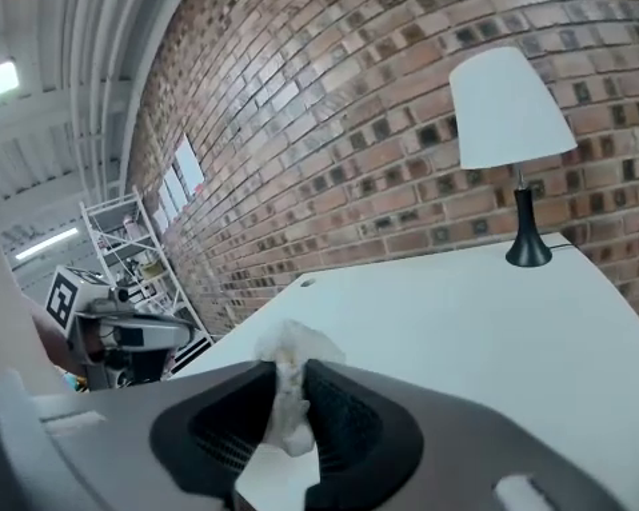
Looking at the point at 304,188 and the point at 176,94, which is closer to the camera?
the point at 304,188

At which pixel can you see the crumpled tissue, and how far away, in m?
(290, 408), 0.093 m

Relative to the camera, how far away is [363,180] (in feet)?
1.83

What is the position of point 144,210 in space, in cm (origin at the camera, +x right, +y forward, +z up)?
(-189.6, 170.2, 52.9)

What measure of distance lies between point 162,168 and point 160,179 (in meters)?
0.12

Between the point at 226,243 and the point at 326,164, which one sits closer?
the point at 326,164

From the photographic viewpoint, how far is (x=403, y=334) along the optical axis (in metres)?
0.30

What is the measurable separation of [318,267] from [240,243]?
462 mm

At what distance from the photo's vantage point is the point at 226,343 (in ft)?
1.51

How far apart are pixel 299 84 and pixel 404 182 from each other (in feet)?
1.41

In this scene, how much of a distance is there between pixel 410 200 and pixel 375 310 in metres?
0.31

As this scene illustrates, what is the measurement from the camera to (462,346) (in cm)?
23.3

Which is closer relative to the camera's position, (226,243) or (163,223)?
(226,243)

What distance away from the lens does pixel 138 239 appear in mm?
1631

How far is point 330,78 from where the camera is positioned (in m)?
0.47

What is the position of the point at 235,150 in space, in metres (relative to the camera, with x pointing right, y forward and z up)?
(-0.342, 0.749, 0.451)

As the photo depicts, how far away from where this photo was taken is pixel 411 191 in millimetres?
505

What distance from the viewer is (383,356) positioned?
27.3 cm
